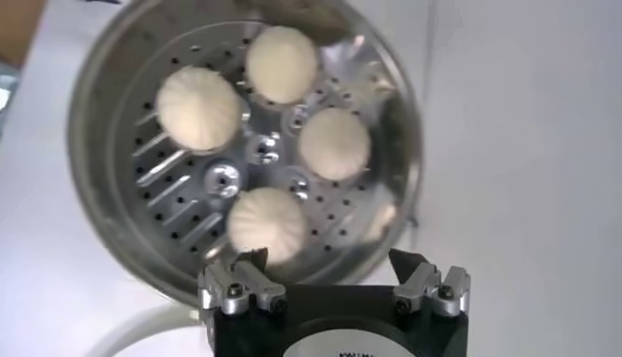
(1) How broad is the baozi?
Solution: 2.8 in
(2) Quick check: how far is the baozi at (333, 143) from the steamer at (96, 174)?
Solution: 8.1 in
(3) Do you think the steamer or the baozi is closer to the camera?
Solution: the steamer
